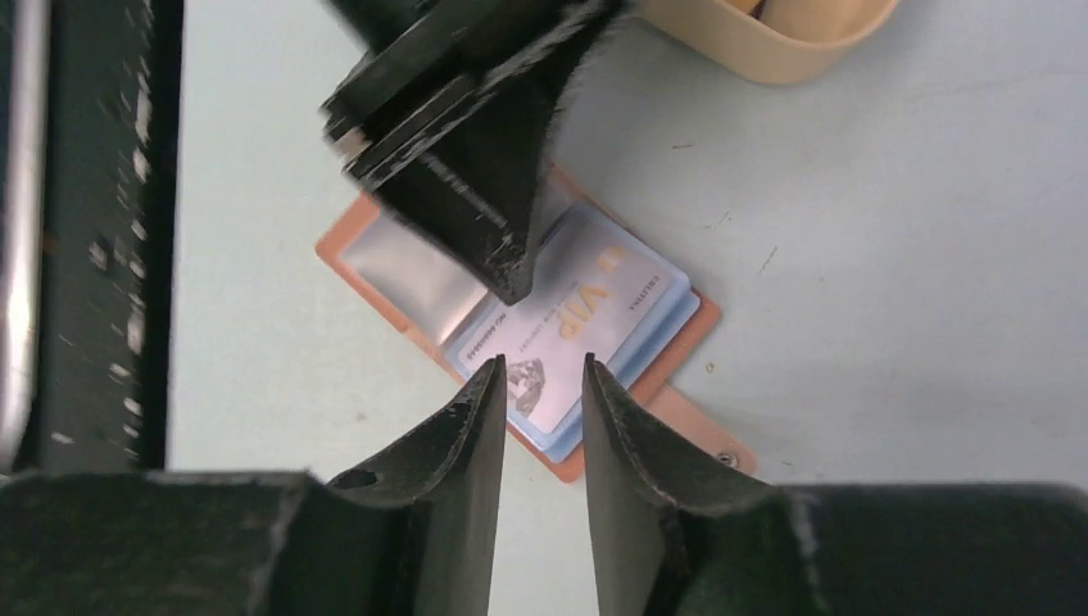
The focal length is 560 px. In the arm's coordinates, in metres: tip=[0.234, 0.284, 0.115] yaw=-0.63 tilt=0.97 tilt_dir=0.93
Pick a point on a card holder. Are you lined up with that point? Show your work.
Card holder: at (429, 307)
Where the gripper would land, going straight down: (539, 364)
Gap right in the picture: about -0.049 m
Gap up in the picture: about 0.025 m
Picture right, in the arm's axes = (cos(yaw), sin(yaw)) = (cos(-0.63), sin(-0.63)) = (0.808, -0.589)
Picture up, in the arm's axes = (-sin(yaw), cos(yaw)) = (0.589, 0.808)
Move = gap right * picture right + gap up * picture up = -0.049 * (0.808, -0.589) + 0.025 * (0.589, 0.808) = (-0.025, 0.049) m
Goal = tip + move = (0.234, 0.284) + (-0.025, 0.049) = (0.209, 0.333) m
Distance to move = sqrt((-0.025)^2 + 0.049^2) = 0.055 m
Lined up (within 0.02 m)? 0.055 >= 0.02, so no
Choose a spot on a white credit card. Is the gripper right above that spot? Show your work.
White credit card: at (602, 281)
Where the gripper would land, going straight down: (539, 364)
Gap right in the picture: about 0.028 m
Gap up in the picture: about 0.035 m
Picture right, in the arm's axes = (cos(yaw), sin(yaw)) = (cos(-0.63), sin(-0.63)) = (0.808, -0.589)
Picture up, in the arm's axes = (-sin(yaw), cos(yaw)) = (0.589, 0.808)
Move = gap right * picture right + gap up * picture up = 0.028 * (0.808, -0.589) + 0.035 * (0.589, 0.808) = (0.043, 0.012) m
Goal = tip + move = (0.234, 0.284) + (0.043, 0.012) = (0.277, 0.296) m
Distance to move = sqrt(0.043^2 + 0.012^2) = 0.045 m
Lined up (within 0.02 m)? 0.045 >= 0.02, so no
